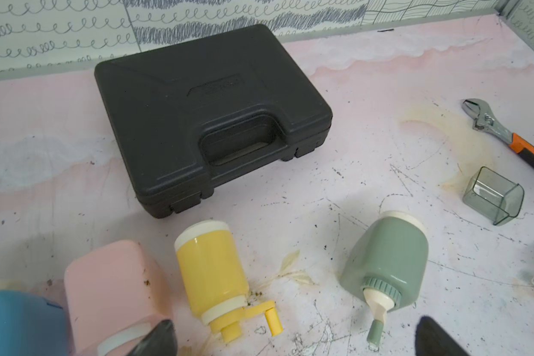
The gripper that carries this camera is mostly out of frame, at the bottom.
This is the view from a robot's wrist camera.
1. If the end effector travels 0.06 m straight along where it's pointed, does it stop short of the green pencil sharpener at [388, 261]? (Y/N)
Y
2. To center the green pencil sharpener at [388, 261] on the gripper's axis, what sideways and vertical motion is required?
Right 7.7 cm; down 8.3 cm
